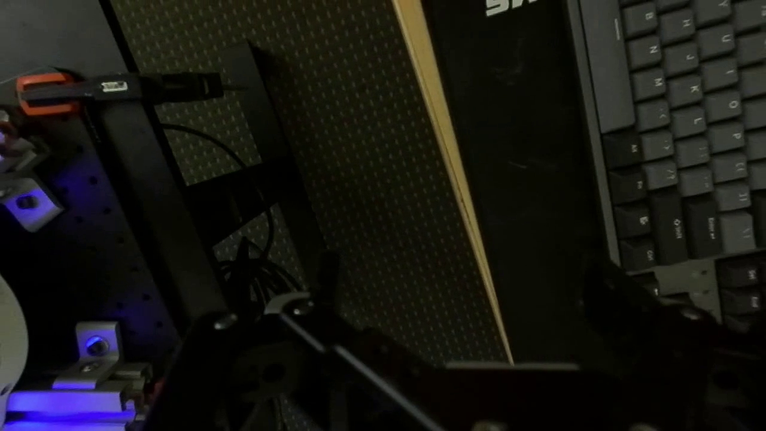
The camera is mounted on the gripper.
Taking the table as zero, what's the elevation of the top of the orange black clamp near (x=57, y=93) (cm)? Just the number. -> 2.7
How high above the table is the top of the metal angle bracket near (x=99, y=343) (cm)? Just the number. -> 4.2
